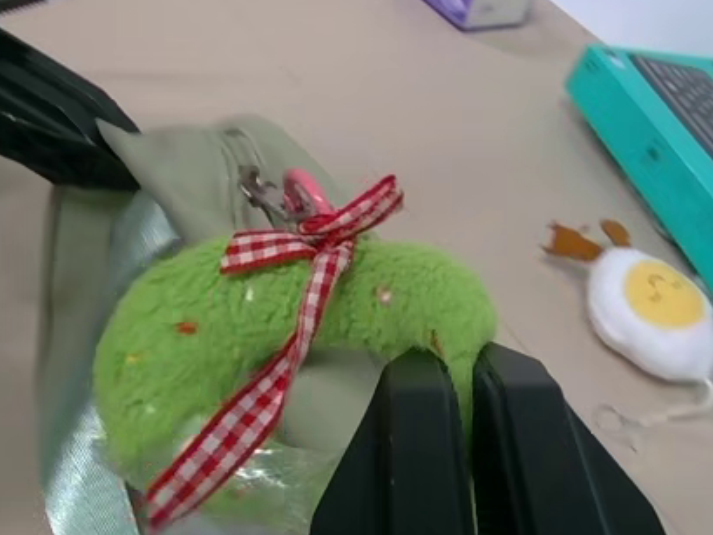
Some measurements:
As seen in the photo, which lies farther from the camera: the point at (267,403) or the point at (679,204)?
the point at (679,204)

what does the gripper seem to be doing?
gripping a fuzzy green plush wreath, maybe to move it

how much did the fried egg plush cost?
i can't tell its price from a photo.

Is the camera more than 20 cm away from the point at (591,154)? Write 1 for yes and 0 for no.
1

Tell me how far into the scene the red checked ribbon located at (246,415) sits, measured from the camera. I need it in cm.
approximately 11.1 cm

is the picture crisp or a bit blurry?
a bit soft and blurry

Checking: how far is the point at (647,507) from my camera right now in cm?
approximately 6.5 cm

